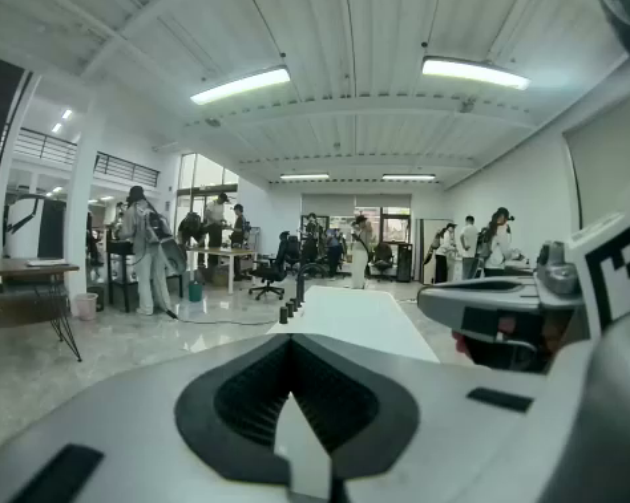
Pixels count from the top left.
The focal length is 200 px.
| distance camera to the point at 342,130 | 317cm |
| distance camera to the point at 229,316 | 247cm |
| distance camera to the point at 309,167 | 454cm |
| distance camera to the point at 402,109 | 218cm |
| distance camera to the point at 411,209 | 541cm |
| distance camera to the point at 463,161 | 377cm |
